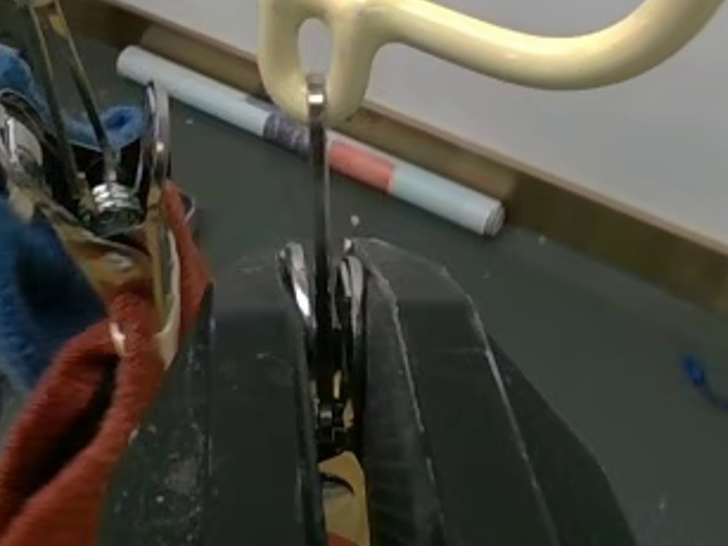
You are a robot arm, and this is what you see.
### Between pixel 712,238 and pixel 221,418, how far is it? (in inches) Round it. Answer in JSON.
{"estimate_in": 41}

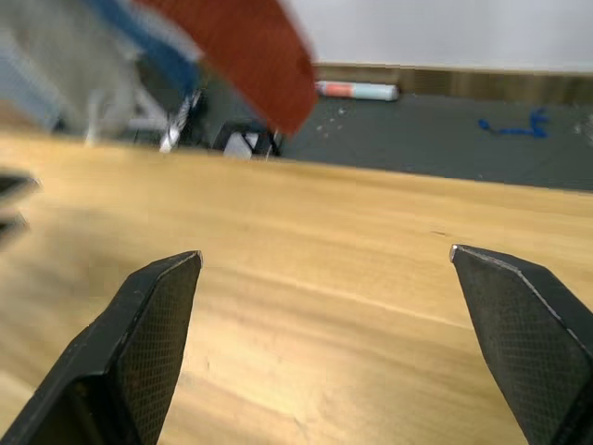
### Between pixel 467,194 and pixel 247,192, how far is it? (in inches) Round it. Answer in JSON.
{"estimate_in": 6}

